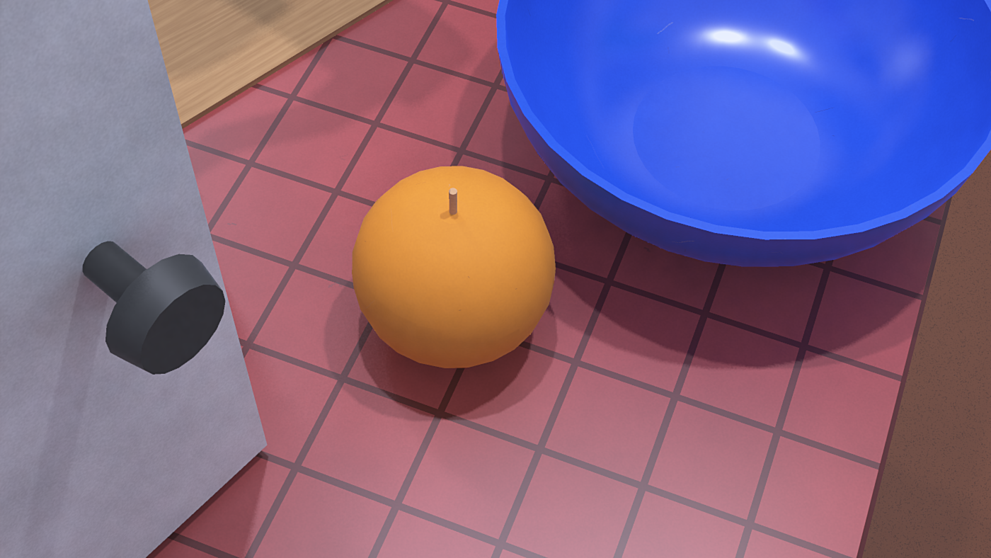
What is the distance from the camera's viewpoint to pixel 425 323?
410 mm

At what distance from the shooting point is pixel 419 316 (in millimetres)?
409

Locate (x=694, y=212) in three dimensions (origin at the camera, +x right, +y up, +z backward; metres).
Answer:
(0.072, 0.024, -0.483)

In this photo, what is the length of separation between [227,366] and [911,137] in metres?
0.263

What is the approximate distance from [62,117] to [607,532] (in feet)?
0.738

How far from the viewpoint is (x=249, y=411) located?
1.325 feet

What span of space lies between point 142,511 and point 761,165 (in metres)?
0.254

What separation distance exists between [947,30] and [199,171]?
0.916 ft

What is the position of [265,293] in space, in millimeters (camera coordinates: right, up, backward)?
(-80, -5, -466)

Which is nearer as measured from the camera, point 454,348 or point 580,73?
point 454,348

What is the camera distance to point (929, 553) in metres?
1.424

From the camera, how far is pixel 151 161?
296 millimetres

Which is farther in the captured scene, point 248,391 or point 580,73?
point 580,73

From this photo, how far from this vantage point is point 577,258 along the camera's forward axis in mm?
477

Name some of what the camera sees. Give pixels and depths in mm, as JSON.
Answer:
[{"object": "bowl", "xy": [754, 116], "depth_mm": 510}]

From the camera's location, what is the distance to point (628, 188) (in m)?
0.487

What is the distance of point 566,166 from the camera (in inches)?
16.83

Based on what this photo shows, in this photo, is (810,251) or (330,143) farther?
(330,143)
